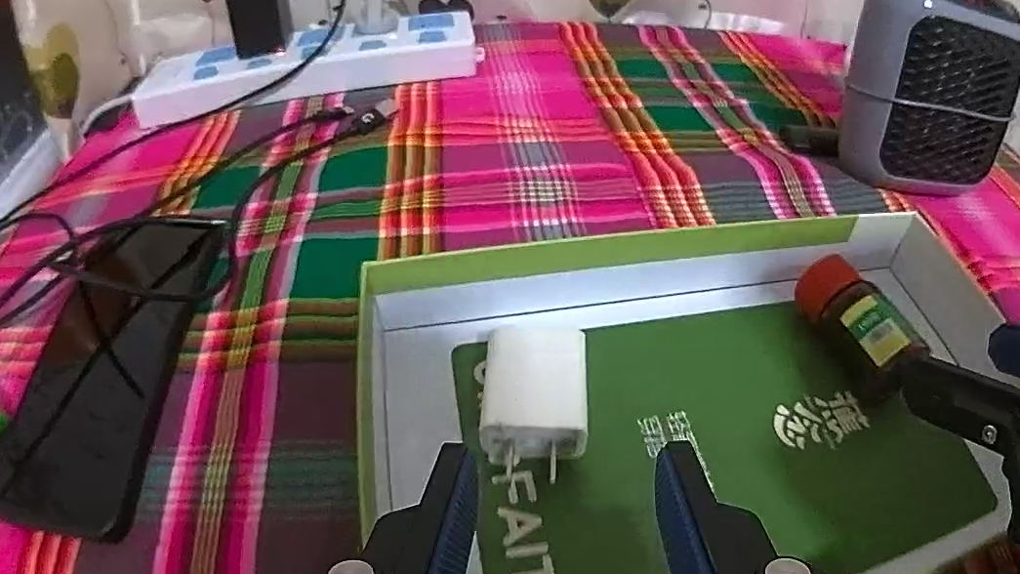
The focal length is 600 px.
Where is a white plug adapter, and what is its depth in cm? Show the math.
Position in the image: (536, 395)
Endpoints: (533, 325), (533, 459)
Span in the image = 459 − 325 = 134 px
True span ≈ 4.4 cm
Distance from the camera = focal length × true span ÷ span in the image = 600 × 4.4 ÷ 134 = 19.7 cm
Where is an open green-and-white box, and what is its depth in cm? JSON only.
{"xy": [622, 252], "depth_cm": 22.0}
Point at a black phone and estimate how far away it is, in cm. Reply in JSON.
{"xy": [100, 379], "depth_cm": 18.5}
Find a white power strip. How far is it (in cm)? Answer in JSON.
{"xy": [309, 71], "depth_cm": 35.5}
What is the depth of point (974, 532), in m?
0.167
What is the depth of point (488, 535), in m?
0.168
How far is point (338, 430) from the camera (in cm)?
19.2
